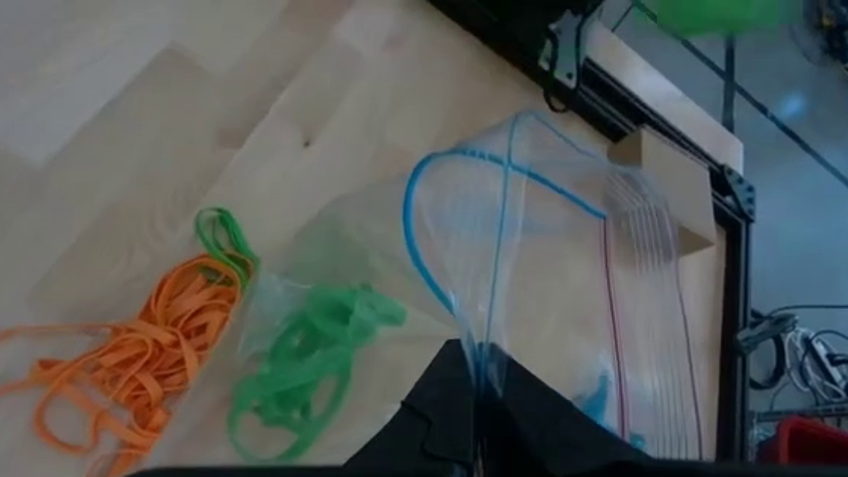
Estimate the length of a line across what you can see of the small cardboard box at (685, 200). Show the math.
Physical size ≈ 14.1 cm
Edge pixels: (635, 132), (714, 239)
Size in pixels = √((714 − 635)² + (239 − 132)²) = 133 px
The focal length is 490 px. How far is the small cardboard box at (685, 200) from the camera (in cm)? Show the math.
Distance from the camera = focal length × physical size ÷ size in pixels = 490 × 14.1 ÷ 133 = 51.9 cm
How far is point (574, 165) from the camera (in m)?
0.535
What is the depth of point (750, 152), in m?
2.502
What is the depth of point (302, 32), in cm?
42.9
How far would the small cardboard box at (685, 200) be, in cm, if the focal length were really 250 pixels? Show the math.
Distance from the camera = focal length × physical size ÷ size in pixels = 250 × 14.1 ÷ 133 = 26.5 cm
